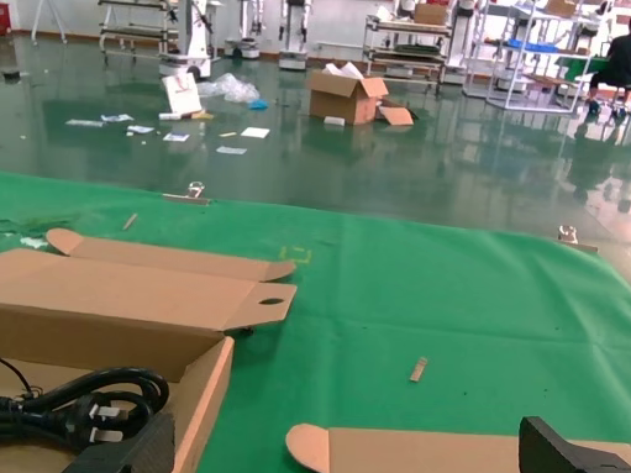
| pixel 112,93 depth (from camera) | 437 centimeters |
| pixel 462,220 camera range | 273 centimeters |
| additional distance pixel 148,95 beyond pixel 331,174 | 125 centimeters |
